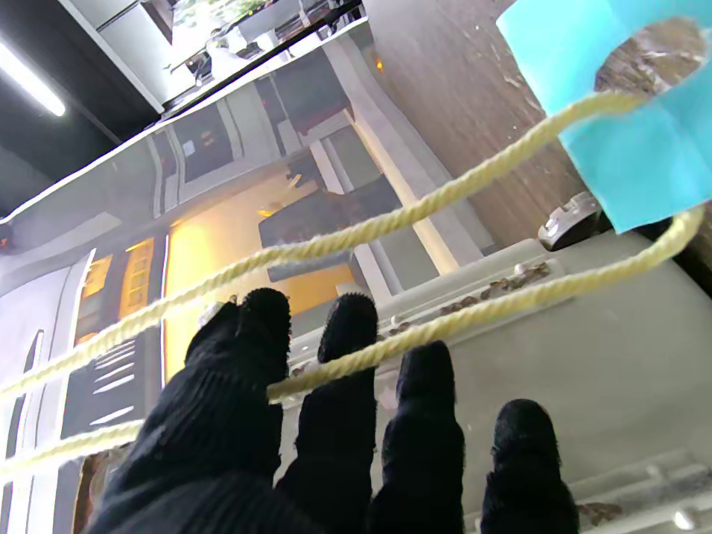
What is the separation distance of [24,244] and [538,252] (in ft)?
3.815

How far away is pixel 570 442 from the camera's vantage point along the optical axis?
20.7cm

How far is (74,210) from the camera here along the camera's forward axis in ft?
3.175

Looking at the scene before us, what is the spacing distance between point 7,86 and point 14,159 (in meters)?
0.522

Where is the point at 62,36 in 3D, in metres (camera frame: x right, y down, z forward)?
(-2.415, -1.904, 3.224)

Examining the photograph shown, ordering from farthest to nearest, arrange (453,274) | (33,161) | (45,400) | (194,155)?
(33,161)
(194,155)
(45,400)
(453,274)

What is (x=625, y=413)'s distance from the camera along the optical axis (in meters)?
0.205

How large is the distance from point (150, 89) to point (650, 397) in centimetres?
448.9

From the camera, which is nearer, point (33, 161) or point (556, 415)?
point (556, 415)

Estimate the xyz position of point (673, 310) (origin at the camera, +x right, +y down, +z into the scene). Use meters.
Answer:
(0.162, 0.023, 0.221)

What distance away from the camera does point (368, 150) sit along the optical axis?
2.671 feet

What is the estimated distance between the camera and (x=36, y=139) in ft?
10.182

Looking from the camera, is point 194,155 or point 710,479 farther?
point 194,155

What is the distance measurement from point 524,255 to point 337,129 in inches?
26.95

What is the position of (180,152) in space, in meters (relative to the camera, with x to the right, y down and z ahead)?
(-0.434, -0.282, 0.984)

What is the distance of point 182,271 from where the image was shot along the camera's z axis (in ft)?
2.489

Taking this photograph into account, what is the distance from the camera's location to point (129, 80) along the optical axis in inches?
144.77

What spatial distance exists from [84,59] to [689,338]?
176.01 inches

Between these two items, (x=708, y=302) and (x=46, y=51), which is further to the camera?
(x=46, y=51)

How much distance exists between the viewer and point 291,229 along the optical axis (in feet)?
2.483

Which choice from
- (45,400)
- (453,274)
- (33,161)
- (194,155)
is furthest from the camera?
(33,161)

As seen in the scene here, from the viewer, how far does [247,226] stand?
2.594ft

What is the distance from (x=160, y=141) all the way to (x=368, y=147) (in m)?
0.580
